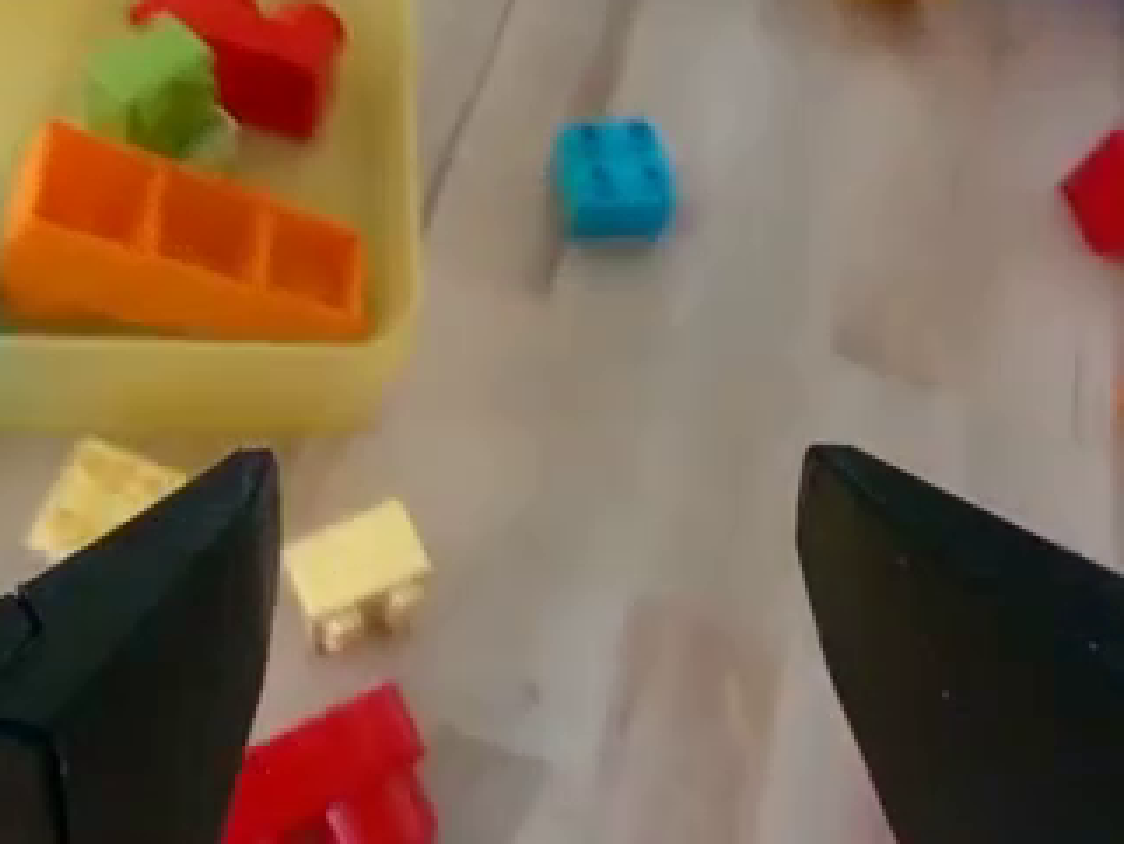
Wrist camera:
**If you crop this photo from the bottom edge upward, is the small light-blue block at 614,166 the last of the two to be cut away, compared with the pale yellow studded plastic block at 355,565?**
yes

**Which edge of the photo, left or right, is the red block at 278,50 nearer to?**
left

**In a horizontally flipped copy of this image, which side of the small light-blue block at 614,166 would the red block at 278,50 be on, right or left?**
right

